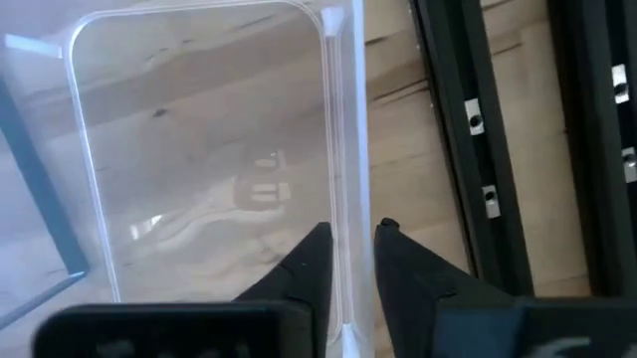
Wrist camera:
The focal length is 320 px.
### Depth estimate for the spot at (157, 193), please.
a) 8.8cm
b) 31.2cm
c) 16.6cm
c

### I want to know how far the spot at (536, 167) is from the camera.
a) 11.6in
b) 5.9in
b

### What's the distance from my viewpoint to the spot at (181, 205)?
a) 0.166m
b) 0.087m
a

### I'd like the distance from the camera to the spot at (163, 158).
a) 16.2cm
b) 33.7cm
a

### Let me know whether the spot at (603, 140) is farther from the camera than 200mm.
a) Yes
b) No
b

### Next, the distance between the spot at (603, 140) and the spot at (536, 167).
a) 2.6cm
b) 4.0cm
a

